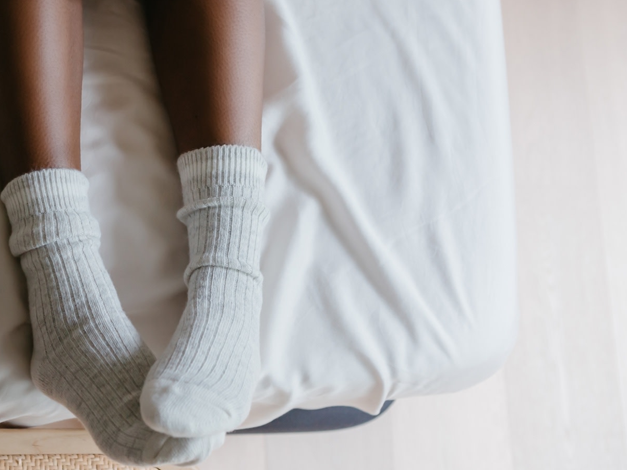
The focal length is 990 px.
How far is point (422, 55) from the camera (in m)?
1.114
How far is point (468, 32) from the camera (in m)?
1.134
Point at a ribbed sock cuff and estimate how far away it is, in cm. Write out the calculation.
Pixel: (221, 172)
Edge pixels: (180, 175), (267, 169)
Size in pixels = √((267 - 180)² + (175 - 169)²) = 87 px
Real size ≈ 8.6 cm
Depth = focal length × real size / size in pixels = 990 × 8.6 / 87 = 97.9 cm
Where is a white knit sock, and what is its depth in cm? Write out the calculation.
Pixel: (84, 321)
Edge pixels: (24, 175), (143, 465)
Size in pixels = √((143 - 24)² + (465 - 175)²) = 313 px
Real size ≈ 29.5 cm
Depth = focal length × real size / size in pixels = 990 × 29.5 / 313 = 93.3 cm
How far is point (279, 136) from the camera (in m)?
1.070
